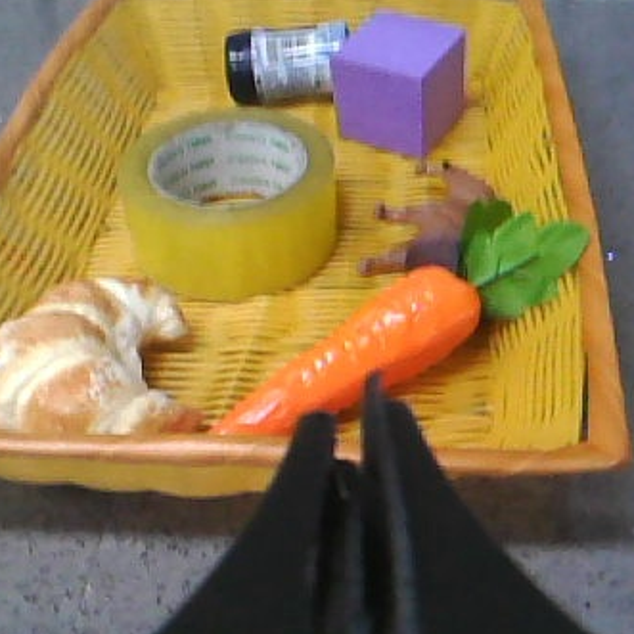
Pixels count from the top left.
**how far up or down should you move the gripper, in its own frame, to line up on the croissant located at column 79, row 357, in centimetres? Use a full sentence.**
For the arm to point straight at the croissant located at column 79, row 357, its up/down shift in the gripper's frame is 10.9 cm down.

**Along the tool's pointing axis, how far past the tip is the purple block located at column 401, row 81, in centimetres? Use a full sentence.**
The approach-axis offset between the TCP and the purple block located at column 401, row 81 is 42.1 cm.

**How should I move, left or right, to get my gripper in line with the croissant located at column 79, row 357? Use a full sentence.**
From the hand's current position, the croissant located at column 79, row 357 is to the left.

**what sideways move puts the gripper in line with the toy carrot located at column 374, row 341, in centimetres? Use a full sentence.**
I need to move sideways to line up with the toy carrot located at column 374, row 341, and the move is 1.0 cm to the right.

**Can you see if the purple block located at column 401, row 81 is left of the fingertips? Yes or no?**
no

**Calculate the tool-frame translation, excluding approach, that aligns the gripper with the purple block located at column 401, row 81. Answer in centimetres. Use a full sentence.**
The in-plane displacement from the gripper axis to the purple block located at column 401, row 81 amounts to 2.9 cm to the right and 3.9 cm down.

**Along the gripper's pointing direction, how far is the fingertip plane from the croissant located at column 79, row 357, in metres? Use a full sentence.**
Projected onto the approach axis, the distance from the fingertips to the croissant located at column 79, row 357 comes to 0.231 m.

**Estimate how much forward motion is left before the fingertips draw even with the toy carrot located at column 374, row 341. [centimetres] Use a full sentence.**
Along where the gripper points, the separation between its tips and the toy carrot located at column 374, row 341 is 25.2 cm.

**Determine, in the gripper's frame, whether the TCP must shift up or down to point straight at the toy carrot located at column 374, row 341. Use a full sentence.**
To aim directly at the toy carrot located at column 374, row 341, the end effector must shift, in its own frame, down.

